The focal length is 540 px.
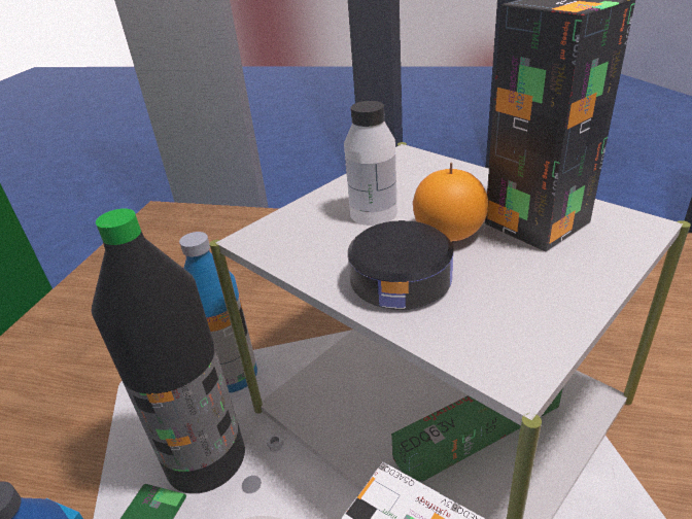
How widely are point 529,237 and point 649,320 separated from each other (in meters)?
0.188

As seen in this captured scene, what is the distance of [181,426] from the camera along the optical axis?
51.7 centimetres

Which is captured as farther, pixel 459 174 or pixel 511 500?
pixel 459 174

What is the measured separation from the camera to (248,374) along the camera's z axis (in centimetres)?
61.9

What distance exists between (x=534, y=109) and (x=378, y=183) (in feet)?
0.500

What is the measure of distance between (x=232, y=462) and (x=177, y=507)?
0.067 meters

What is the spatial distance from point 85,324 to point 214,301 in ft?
1.090

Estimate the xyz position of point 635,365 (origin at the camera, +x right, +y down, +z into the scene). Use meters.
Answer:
(0.319, 0.116, 0.586)

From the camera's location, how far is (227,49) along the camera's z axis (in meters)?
1.750

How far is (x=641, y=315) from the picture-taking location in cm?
74.1

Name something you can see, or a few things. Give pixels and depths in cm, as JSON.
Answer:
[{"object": "box", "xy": [553, 113], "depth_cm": 40.6}, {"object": "can", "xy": [401, 265], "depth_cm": 41.0}, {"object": "bottle", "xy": [166, 357], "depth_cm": 47.0}, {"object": "coin", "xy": [251, 484], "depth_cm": 57.8}]

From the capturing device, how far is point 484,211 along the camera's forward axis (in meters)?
0.467

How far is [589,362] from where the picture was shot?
0.678 meters

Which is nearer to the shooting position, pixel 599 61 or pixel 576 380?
pixel 599 61

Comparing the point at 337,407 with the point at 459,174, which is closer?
the point at 459,174

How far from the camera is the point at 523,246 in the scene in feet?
1.567

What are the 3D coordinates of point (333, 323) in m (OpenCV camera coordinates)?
(-0.018, 0.093, 0.782)

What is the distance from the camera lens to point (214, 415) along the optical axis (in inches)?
21.11
